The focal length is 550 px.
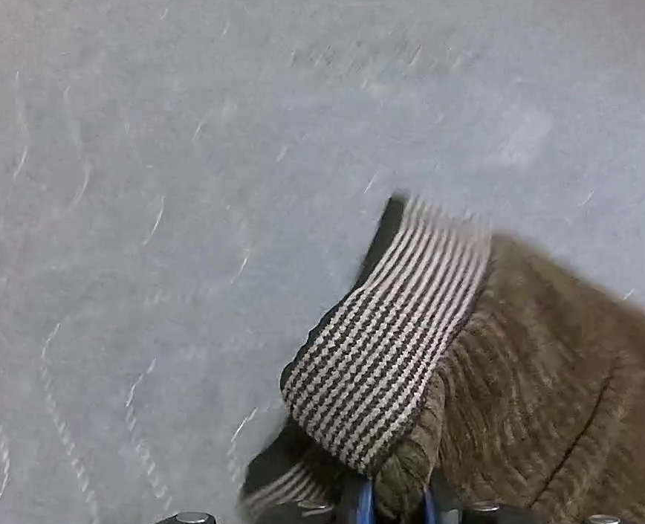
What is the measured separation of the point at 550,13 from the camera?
415mm

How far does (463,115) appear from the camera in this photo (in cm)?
33.1

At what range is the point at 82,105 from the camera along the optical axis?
304mm

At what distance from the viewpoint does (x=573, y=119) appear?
0.349 meters

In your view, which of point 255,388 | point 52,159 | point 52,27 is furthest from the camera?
point 52,27

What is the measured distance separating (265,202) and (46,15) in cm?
24.4

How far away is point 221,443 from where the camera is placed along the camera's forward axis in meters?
0.229

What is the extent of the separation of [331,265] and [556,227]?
0.134 m

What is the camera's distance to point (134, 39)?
1.096 feet

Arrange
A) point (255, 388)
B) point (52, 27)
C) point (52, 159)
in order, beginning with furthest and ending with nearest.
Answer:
point (52, 27) > point (52, 159) > point (255, 388)

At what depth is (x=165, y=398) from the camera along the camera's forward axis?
0.235 meters

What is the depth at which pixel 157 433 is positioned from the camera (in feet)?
0.747

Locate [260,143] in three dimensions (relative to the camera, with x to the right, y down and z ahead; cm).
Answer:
(-3.5, -6.5, 30.0)

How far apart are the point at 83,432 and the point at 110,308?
59mm

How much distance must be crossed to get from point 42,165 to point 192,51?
11.6 centimetres

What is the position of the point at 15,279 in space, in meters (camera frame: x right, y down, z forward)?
(-0.157, 0.003, 0.252)

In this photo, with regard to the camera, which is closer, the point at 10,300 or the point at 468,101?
the point at 10,300

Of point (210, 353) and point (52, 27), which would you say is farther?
point (52, 27)

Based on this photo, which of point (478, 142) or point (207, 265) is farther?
point (478, 142)

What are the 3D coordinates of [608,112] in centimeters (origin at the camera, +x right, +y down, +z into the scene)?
(20.6, -11.8, 36.2)

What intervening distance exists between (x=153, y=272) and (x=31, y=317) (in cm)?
6.6

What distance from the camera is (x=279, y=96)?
318mm

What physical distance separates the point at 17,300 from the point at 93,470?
0.094 m
